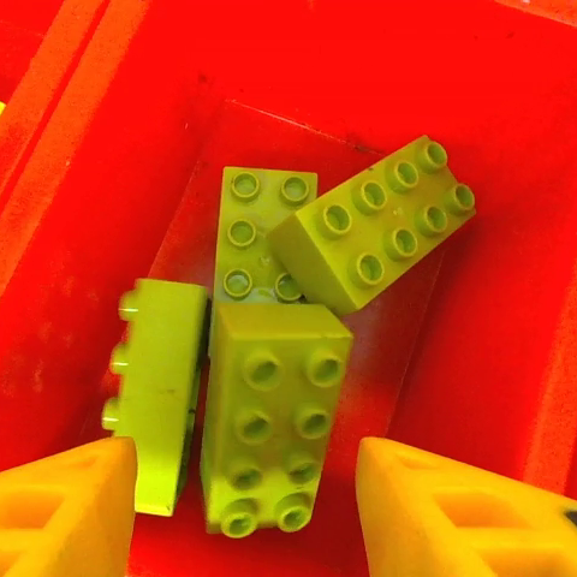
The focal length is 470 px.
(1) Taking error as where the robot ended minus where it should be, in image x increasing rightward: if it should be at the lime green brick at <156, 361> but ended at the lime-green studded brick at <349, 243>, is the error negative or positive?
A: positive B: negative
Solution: A: positive
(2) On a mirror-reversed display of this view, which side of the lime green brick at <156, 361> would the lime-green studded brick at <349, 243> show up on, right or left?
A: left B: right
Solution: A: left
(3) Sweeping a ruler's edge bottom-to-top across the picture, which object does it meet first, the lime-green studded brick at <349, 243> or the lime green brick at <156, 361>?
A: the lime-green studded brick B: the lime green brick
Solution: B: the lime green brick
